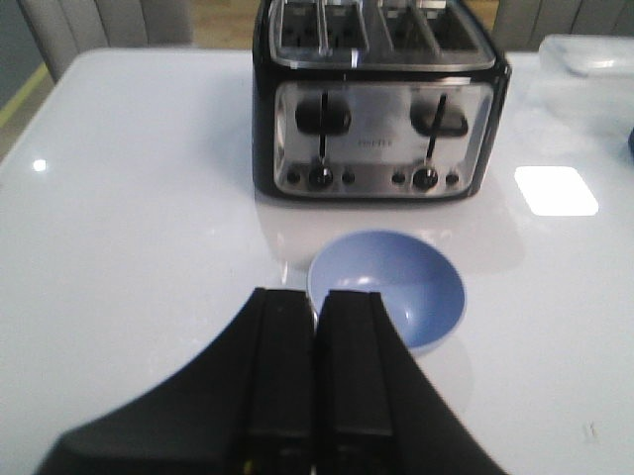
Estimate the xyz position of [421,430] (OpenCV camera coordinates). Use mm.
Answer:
(15, 31, 72)

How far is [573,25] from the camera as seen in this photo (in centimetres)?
122.2

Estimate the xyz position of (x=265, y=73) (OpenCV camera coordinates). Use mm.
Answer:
(-48, -134, 457)

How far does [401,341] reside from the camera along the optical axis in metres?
0.097

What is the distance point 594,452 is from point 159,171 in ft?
1.696

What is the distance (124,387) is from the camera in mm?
399

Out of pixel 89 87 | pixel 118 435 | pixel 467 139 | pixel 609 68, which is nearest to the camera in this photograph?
pixel 118 435

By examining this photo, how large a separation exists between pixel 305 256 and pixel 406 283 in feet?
0.354

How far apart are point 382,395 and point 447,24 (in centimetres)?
54.0

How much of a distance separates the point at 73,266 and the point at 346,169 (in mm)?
293

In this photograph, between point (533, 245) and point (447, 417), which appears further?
point (533, 245)

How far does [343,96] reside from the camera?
1.523ft

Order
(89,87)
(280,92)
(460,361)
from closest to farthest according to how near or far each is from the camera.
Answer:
(460,361)
(280,92)
(89,87)

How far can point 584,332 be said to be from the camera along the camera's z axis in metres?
0.450

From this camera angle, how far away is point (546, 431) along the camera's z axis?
38.3 cm

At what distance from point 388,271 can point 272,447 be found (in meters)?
0.405

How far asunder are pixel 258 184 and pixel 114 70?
388 mm

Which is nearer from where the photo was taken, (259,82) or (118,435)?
(118,435)

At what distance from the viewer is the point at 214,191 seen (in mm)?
576

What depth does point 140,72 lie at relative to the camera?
772 mm

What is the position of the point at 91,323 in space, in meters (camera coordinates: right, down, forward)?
(-0.203, 0.095, 0.442)

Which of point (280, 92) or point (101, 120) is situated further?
point (101, 120)

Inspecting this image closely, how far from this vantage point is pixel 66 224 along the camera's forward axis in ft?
1.737
